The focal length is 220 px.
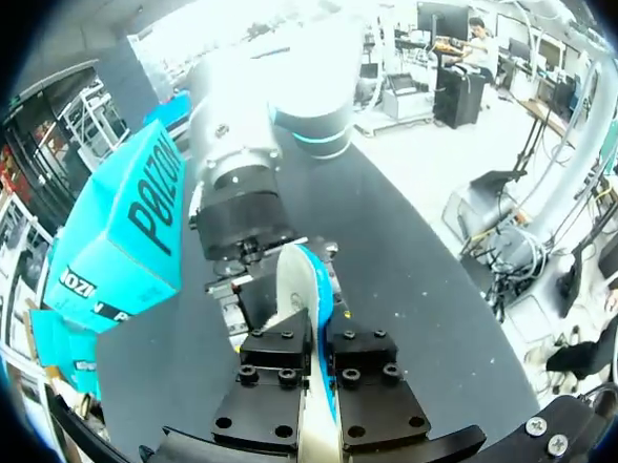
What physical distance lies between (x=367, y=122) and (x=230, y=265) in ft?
5.902

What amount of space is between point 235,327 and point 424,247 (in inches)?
9.40

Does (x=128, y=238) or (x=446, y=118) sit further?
(x=446, y=118)

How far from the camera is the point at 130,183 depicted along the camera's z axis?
0.809ft

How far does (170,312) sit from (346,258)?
273mm

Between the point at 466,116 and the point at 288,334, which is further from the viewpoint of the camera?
the point at 466,116

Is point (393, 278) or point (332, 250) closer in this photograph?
point (332, 250)

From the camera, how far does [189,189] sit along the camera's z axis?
0.438 m

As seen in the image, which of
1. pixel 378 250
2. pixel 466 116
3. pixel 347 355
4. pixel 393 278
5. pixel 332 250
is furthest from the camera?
pixel 466 116

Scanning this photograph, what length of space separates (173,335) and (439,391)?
0.346 m

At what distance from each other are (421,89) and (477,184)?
50.74 inches

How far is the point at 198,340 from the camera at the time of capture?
0.244 metres

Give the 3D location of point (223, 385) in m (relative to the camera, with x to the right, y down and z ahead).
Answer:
(-0.105, 0.184, 0.205)

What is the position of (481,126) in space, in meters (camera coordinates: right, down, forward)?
(1.760, -1.094, 1.574)

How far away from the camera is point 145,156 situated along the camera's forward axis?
308mm

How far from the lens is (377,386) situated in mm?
60

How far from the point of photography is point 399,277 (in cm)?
24.3

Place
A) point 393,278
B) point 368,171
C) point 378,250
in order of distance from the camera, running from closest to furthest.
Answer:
point 393,278 < point 378,250 < point 368,171

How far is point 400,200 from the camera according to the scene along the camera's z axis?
12.17 inches

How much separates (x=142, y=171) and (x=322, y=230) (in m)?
0.317

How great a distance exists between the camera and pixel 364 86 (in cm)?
177.6

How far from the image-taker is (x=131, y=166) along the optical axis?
10.25 inches

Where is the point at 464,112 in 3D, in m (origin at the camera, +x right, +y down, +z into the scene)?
(1.410, -1.104, 1.456)
